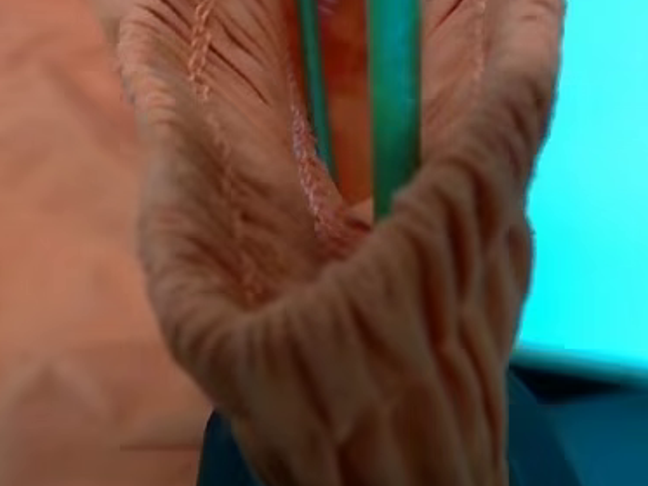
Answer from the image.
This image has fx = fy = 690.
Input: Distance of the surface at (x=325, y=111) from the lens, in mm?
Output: 120 millimetres
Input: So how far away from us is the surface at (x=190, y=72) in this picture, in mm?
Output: 88 millimetres
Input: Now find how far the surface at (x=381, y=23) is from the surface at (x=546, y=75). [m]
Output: 0.016 metres
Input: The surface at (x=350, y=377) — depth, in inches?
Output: 2.3 inches
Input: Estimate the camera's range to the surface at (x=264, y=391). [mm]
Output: 57 millimetres
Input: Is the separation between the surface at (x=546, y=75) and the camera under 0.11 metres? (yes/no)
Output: yes
